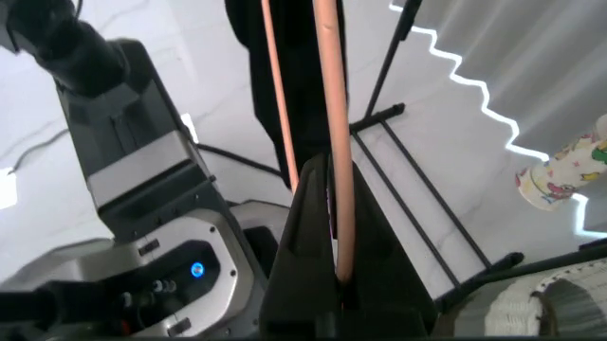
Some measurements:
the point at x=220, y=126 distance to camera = 49.4 inches
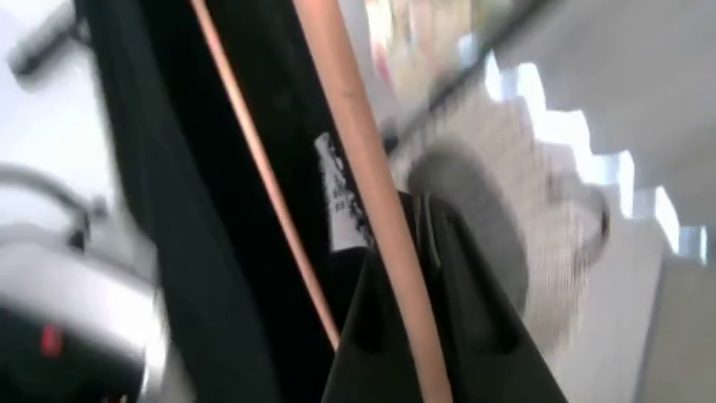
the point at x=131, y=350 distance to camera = 27.4 inches
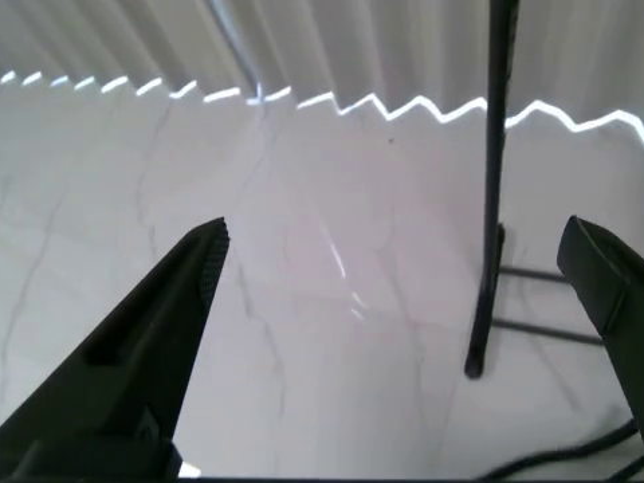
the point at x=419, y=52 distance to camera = 47.7 inches
